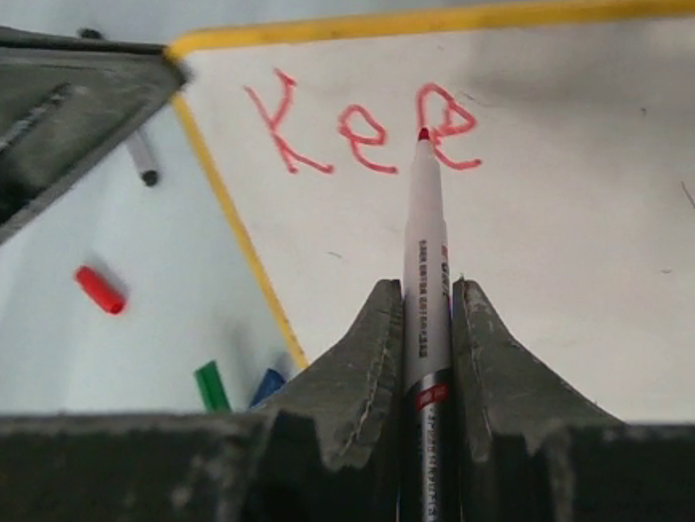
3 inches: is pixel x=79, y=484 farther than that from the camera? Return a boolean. false
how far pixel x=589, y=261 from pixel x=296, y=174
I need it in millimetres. Looks like 106 millimetres.
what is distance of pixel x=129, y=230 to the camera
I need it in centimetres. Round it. Depth: 48 centimetres.
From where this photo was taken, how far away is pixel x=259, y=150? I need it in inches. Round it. The camera is 10 inches from pixel x=259, y=150.
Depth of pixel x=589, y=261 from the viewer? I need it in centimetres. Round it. I'd say 22 centimetres.
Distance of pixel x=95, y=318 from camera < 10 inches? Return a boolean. false
